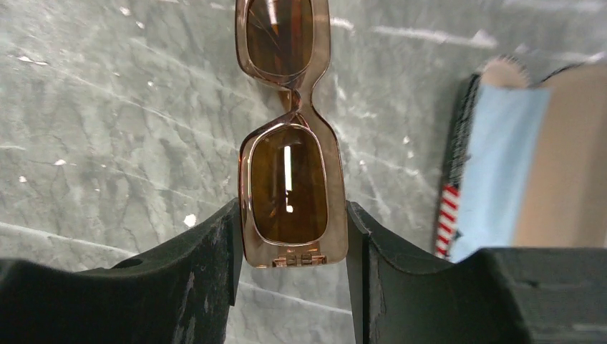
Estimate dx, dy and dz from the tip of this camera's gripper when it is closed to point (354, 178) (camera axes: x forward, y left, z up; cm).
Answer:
(5.4, -3.5, 1.4)

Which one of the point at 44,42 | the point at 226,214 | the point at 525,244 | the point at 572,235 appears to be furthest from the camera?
the point at 525,244

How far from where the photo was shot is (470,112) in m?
0.193

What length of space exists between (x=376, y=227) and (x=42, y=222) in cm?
16.4

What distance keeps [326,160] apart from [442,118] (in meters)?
0.125

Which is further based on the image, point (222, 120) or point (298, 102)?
point (222, 120)

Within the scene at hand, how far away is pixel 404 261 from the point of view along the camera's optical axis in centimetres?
7.5

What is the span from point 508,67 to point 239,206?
19.8 centimetres

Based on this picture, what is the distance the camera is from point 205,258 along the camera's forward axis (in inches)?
3.68

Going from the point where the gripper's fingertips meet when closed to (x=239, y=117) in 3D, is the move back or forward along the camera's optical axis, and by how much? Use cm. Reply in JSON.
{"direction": "forward", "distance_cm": 2.7}

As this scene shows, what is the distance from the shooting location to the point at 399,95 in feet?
0.671

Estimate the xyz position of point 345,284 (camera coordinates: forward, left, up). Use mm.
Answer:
(212, -25, -77)

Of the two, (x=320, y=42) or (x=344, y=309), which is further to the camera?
(x=344, y=309)

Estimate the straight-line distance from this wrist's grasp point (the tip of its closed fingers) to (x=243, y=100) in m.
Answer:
0.071

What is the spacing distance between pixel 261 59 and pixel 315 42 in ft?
0.078

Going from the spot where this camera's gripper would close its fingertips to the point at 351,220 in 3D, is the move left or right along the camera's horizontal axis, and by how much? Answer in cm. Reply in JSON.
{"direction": "right", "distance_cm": 2.3}

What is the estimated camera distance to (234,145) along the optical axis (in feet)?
0.582

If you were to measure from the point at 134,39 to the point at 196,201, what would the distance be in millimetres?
89

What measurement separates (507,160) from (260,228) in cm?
18.3

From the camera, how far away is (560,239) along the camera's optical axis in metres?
0.192

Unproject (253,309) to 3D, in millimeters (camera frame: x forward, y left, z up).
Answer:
(194, 35, -87)

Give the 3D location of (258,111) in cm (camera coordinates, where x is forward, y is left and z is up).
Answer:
(17.9, 2.9, 3.4)

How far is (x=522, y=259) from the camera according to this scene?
0.115ft

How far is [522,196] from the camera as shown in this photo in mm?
215

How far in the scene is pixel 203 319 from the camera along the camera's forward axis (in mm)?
92

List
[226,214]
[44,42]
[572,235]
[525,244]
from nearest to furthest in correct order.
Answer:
[226,214] < [44,42] < [572,235] < [525,244]
